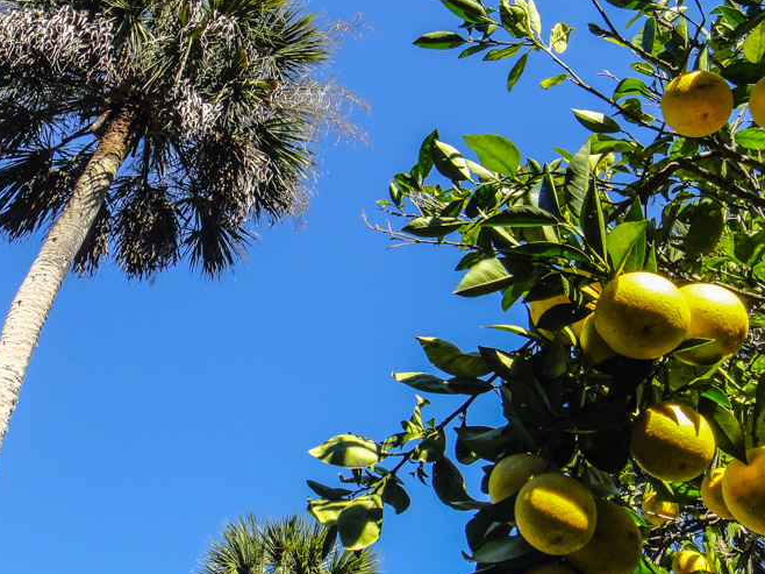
Question: How broad is the yellow citrus fruit at (642, 316)?
Answer: About 7 cm.

Question: how far is it the green leaf at (441, 383) to the yellow citrus fruit at (642, 316)
Answer: About 24 cm.

Question: Can u tell how long the green leaf at (441, 383) is
Answer: About 10 cm.

